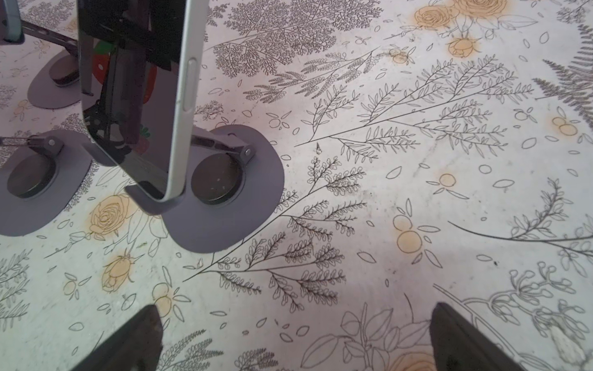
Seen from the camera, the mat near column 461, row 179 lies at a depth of 16.1 centimetres.
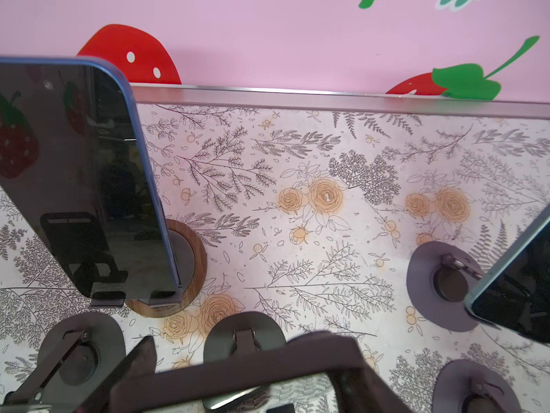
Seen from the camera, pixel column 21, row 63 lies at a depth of 7.2 centimetres.
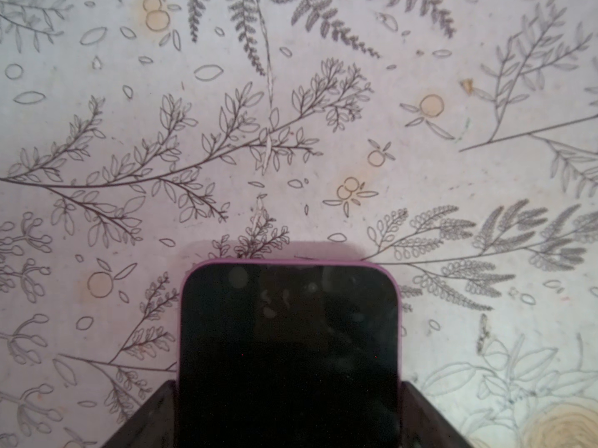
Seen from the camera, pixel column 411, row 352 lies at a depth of 9.9 centimetres.
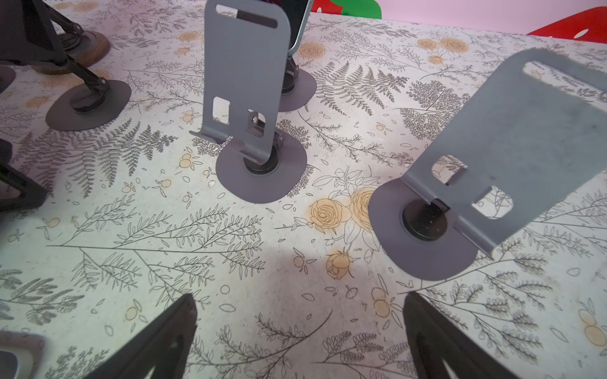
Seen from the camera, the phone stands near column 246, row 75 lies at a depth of 13.4 centimetres.
